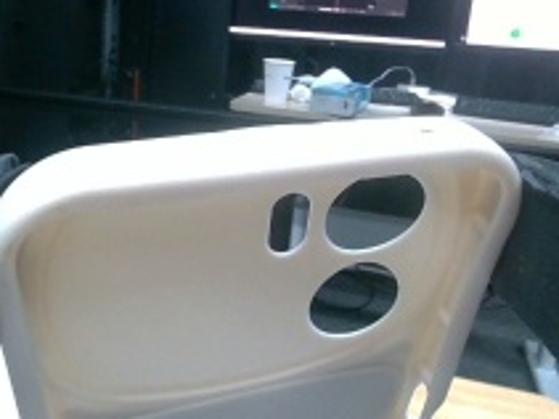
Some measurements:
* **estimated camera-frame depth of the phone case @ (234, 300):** 9.0 centimetres
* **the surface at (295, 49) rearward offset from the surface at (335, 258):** 159.2 centimetres
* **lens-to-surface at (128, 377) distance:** 9.0 centimetres
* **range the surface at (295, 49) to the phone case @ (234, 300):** 166.9 centimetres
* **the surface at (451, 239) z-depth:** 9.8 centimetres
